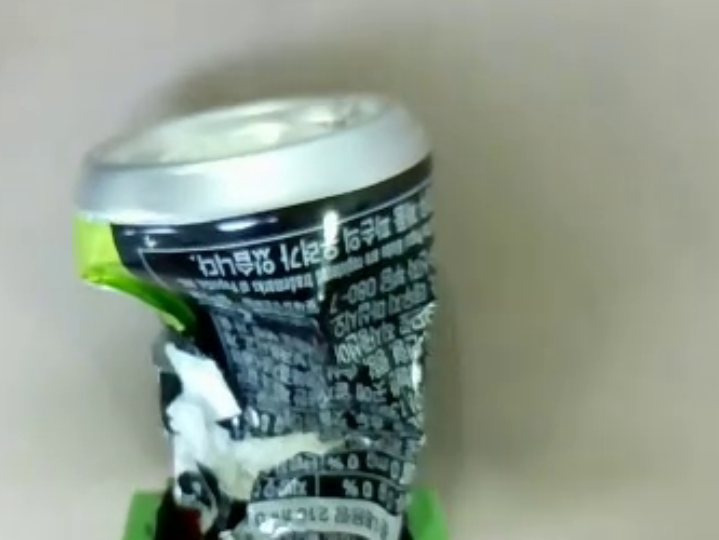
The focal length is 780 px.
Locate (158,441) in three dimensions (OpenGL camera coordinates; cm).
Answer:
(-4.5, -3.8, -17.1)

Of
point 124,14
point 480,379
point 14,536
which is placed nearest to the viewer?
point 124,14

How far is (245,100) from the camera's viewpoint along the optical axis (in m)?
0.146

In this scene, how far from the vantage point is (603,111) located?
0.144 metres

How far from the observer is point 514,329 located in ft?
0.522

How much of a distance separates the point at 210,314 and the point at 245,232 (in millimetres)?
13

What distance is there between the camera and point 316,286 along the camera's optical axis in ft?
0.335

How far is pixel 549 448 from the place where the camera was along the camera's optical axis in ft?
0.549

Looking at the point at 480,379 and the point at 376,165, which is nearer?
the point at 376,165

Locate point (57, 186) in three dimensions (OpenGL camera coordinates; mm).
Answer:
(-61, 18, -153)

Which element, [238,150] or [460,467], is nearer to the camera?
[238,150]

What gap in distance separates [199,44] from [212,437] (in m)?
0.075

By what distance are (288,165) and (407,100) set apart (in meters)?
0.055

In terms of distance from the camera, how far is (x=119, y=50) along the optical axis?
144mm

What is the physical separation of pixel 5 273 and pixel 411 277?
0.319 ft

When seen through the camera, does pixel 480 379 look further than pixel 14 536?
No

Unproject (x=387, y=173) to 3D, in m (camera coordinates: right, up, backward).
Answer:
(0.004, 0.013, -0.103)

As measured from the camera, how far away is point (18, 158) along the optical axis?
151 millimetres

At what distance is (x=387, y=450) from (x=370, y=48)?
7.3 cm

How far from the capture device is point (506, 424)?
0.166m

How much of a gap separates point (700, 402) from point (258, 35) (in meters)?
0.120

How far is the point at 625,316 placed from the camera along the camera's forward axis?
0.515ft

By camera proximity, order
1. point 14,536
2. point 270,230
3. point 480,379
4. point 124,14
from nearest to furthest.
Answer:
point 270,230 < point 124,14 < point 480,379 < point 14,536
